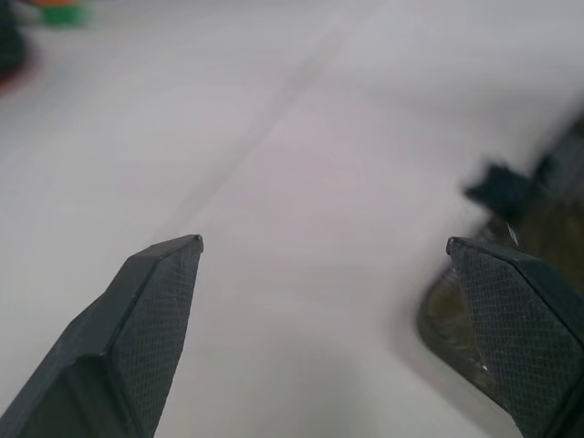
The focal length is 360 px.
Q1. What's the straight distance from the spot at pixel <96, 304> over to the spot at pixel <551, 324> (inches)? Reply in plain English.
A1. distance from the spot at pixel <96, 304> to the spot at pixel <551, 324> is roughly 3.2 inches

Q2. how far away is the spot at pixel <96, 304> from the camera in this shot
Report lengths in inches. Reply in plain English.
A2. Along the camera's viewing axis, the spot at pixel <96, 304> is 2.5 inches out.

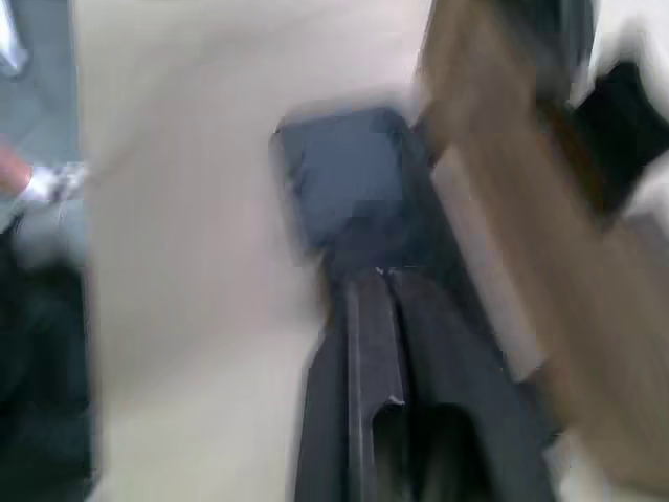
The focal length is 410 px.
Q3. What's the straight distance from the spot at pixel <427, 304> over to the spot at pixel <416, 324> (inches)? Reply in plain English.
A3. distance from the spot at pixel <427, 304> to the spot at pixel <416, 324> is roughly 0.2 inches

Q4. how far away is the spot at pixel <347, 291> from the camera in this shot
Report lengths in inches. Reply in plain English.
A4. Along the camera's viewing axis, the spot at pixel <347, 291> is 3.0 inches out.

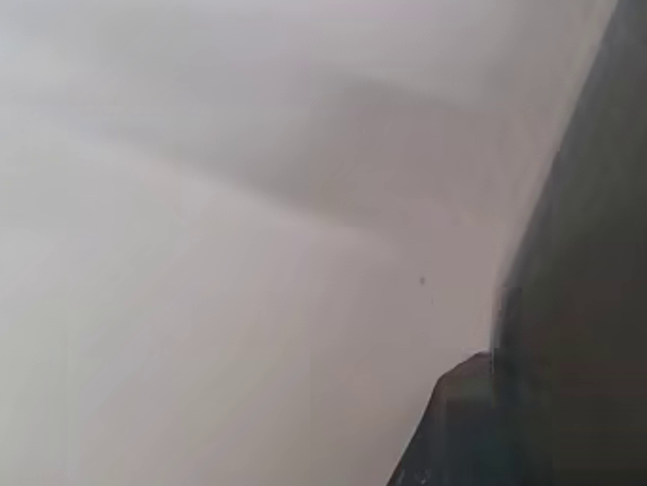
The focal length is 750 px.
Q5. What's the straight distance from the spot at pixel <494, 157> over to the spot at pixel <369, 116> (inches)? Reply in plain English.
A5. distance from the spot at pixel <494, 157> to the spot at pixel <369, 116> is roughly 1.0 inches

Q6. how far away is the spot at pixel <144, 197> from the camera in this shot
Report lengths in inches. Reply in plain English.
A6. Along the camera's viewing axis, the spot at pixel <144, 197> is 5.2 inches out.

